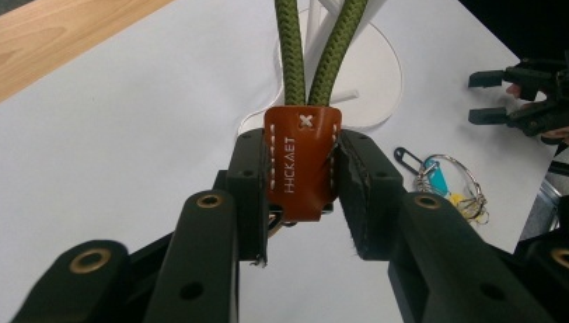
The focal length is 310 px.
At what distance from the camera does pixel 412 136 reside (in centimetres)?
38.5

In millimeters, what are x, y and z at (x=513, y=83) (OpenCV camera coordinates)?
(307, -104, 405)

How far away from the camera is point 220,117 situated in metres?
0.314

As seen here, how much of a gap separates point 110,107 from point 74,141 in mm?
43

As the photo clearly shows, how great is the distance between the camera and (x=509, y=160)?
428 millimetres

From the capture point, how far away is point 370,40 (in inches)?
15.40

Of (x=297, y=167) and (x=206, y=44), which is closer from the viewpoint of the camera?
(x=297, y=167)

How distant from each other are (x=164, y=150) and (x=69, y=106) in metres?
0.092

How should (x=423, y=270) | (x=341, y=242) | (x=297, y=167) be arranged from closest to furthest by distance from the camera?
(x=423, y=270) < (x=297, y=167) < (x=341, y=242)

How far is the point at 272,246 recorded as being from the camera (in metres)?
0.295

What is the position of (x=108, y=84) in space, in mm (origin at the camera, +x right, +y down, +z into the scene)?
(-169, -73, 289)

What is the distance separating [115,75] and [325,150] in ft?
0.899

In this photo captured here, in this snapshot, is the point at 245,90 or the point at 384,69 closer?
the point at 245,90

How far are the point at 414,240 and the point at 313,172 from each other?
0.041m

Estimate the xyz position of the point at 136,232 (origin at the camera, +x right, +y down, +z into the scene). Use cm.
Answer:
(-12.8, 6.1, 26.3)

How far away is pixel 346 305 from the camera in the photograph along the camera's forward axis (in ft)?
0.991

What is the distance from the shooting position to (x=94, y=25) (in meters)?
0.322

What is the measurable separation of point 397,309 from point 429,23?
0.399 m

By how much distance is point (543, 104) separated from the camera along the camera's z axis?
36.4 centimetres

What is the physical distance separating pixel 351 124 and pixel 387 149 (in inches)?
2.36

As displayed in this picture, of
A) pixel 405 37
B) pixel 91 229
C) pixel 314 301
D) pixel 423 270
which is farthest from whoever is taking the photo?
pixel 405 37

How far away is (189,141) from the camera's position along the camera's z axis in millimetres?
298

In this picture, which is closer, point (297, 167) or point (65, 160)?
point (297, 167)
